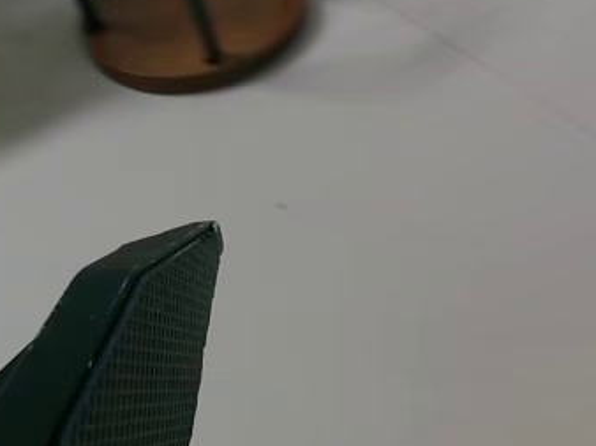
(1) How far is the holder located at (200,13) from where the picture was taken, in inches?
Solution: 11.3 in.
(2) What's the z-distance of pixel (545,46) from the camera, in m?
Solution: Close to 0.287 m.
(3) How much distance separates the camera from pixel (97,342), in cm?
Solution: It's roughly 6.9 cm from the lens.
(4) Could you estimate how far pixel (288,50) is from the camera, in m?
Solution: That's 0.305 m.
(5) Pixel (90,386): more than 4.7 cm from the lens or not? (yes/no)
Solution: yes
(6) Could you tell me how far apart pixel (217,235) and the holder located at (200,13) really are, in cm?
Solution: Best guess: 20.3 cm.
